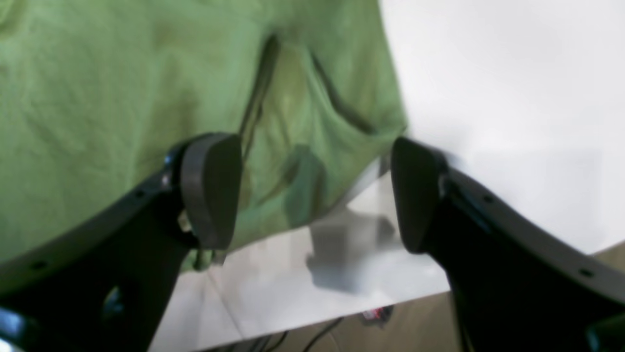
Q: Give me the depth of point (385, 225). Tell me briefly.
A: Approximately 14.6cm.
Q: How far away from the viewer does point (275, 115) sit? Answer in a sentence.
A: It's roughly 15.2cm from the lens.
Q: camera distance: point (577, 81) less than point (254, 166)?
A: yes
